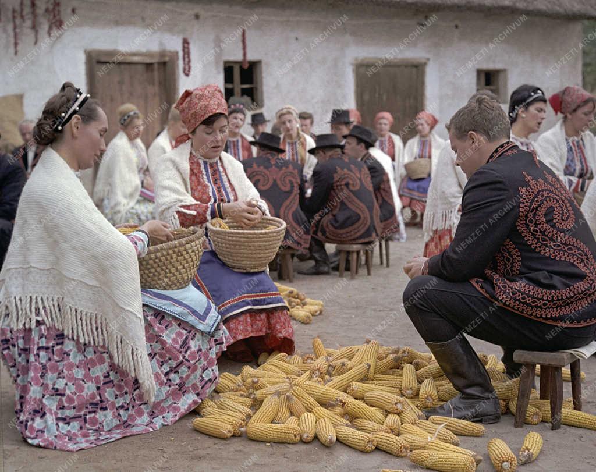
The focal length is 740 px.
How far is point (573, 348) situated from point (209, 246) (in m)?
2.59

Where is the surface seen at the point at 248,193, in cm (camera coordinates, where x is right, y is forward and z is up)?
(-38, 570, 33)

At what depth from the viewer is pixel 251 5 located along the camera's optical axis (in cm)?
1284

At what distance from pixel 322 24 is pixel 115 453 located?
36.5 feet

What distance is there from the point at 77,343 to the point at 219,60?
9313 millimetres

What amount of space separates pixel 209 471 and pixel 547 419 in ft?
6.21

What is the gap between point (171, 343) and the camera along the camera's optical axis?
428 cm

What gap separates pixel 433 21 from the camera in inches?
596

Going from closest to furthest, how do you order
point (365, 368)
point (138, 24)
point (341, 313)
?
point (365, 368)
point (341, 313)
point (138, 24)

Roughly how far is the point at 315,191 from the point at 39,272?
502cm

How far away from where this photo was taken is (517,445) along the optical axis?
12.6 ft

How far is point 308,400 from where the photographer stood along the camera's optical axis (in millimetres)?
4246

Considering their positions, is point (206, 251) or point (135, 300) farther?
point (206, 251)

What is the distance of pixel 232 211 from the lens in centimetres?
531

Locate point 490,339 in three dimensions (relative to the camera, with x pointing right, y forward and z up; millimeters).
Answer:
(1073, 4121, -573)

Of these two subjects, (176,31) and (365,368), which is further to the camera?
(176,31)

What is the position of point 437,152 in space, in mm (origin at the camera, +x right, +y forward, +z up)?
(2364, 12516, 1406)

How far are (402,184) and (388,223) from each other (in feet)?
10.7

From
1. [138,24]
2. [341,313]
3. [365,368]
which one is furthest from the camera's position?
[138,24]

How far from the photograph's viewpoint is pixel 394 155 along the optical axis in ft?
42.4

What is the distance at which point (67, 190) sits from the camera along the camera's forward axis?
153 inches

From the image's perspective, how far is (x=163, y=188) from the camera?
5.42 metres

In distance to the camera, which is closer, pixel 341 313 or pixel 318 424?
pixel 318 424
